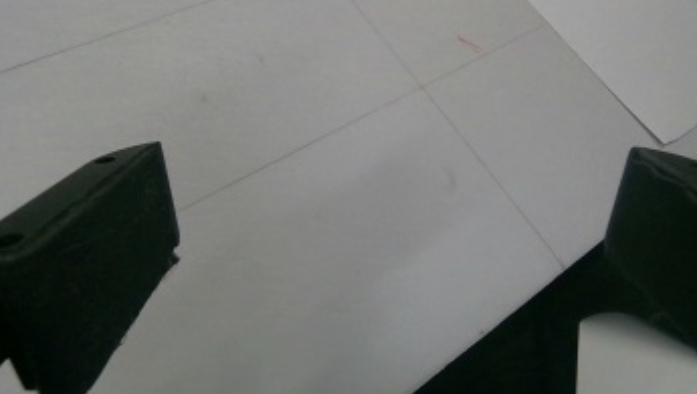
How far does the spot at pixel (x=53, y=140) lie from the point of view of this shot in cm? approximately 18.1 cm
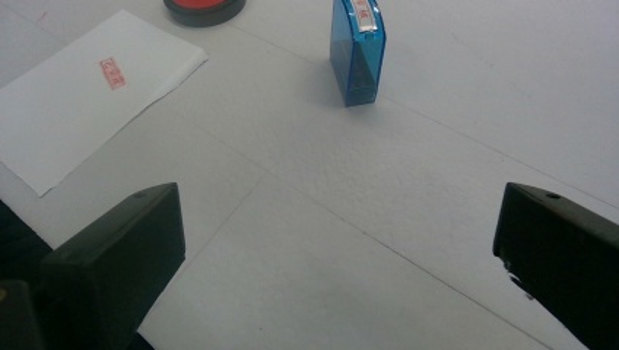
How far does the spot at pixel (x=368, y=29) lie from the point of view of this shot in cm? approximately 17.2 cm
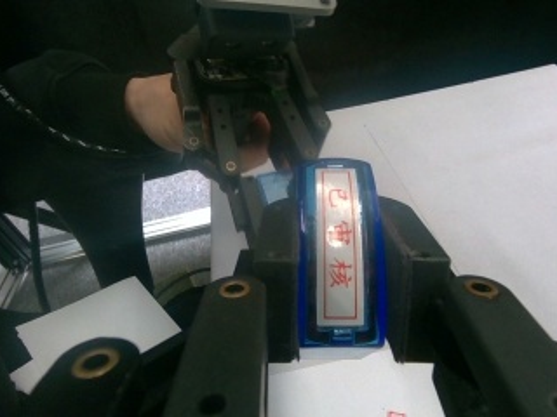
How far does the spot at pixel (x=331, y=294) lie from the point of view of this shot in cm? approximately 8.3 cm
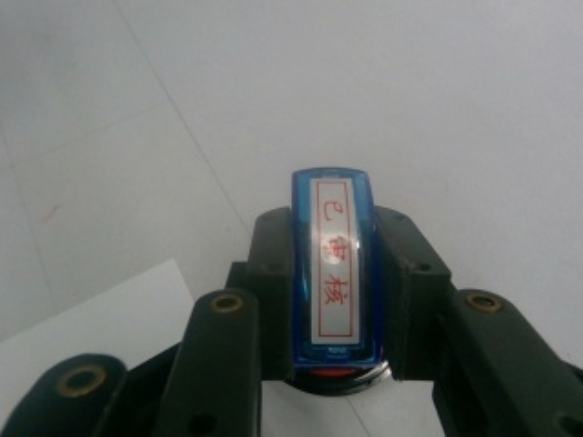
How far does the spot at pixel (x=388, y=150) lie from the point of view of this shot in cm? approximately 21.3 cm
